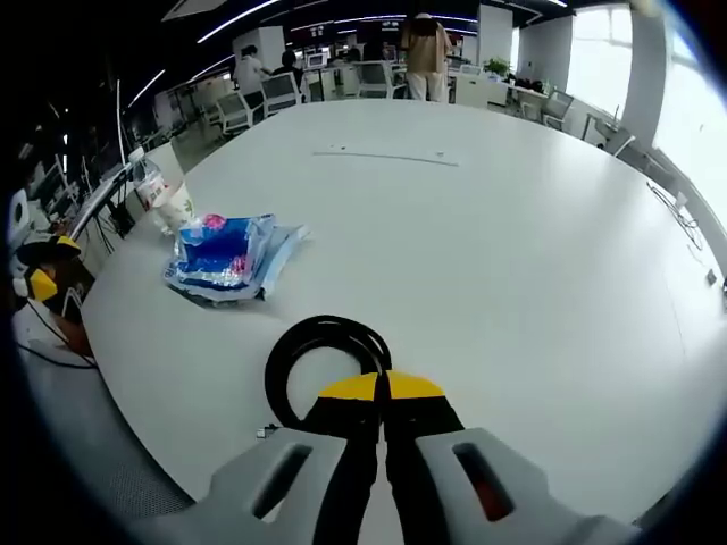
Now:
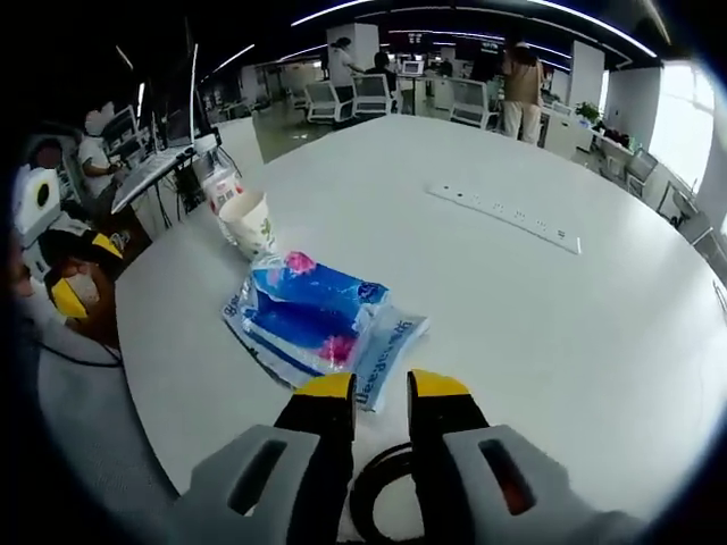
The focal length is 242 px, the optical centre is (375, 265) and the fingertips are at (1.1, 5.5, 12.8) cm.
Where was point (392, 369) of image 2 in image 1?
[276, 260]
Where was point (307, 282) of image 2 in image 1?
[220, 231]
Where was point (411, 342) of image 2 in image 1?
[293, 245]
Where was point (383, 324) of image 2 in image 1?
[274, 241]
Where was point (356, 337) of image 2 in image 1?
[247, 245]
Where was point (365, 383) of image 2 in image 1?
[261, 279]
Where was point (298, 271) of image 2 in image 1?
[213, 227]
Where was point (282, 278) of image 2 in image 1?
[201, 234]
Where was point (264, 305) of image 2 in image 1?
[191, 256]
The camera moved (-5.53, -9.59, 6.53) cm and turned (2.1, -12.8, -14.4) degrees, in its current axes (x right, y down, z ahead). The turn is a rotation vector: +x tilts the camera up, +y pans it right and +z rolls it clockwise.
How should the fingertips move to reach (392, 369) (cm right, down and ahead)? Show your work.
Match in image 1: (276, 260)
Lens distortion: too large to triangulate
Depth ≈ 17.5 cm
Right of the camera ≈ 1.3 cm
Down from the camera ≈ 8.1 cm
Offset = (right, down, depth) − fingertips = (1.3, 8.1, 17.5) − (1.1, 5.5, 12.8) = (0.2, 2.6, 4.7) cm
If I closed now, would that point be between the fingertips? no
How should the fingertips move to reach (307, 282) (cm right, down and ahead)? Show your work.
Match in image 1: (220, 231)
Lens distortion: too large to triangulate
Depth ≈ 25.0 cm
Right of the camera ≈ -7.3 cm
Down from the camera ≈ 1.8 cm
Offset = (right, down, depth) − fingertips = (-7.3, 1.8, 25.0) − (1.1, 5.5, 12.8) = (-8.4, -3.7, 12.2) cm
If I closed now, would that point be between the fingertips? no
